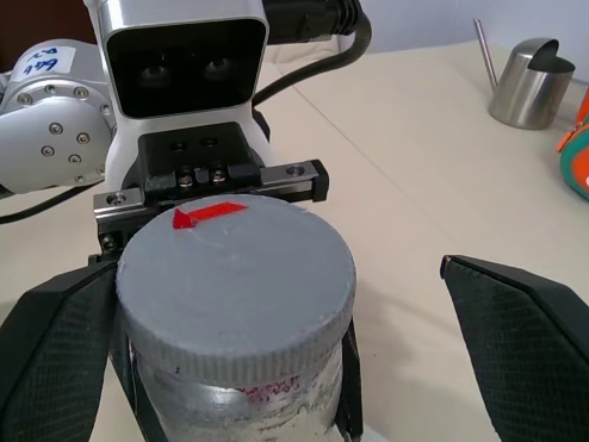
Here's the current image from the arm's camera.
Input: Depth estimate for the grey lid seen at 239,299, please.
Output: 9.1 cm.
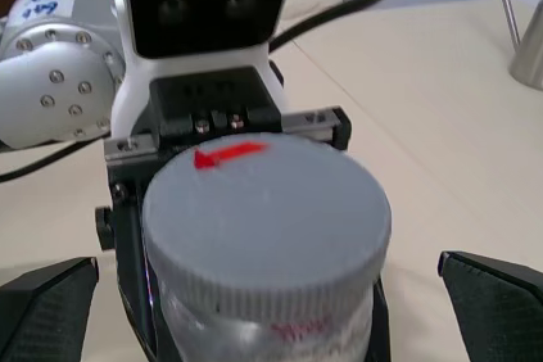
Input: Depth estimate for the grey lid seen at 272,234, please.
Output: 9.2 cm.
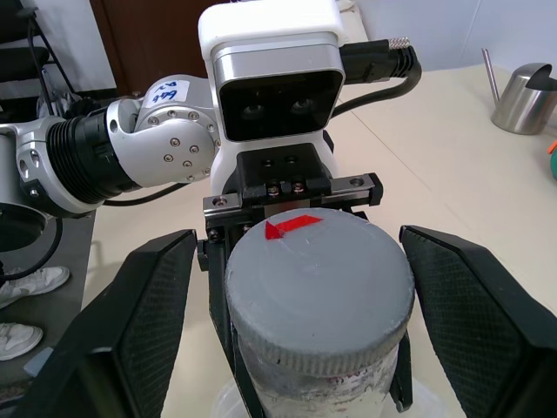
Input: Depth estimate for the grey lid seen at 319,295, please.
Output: 8.4 cm.
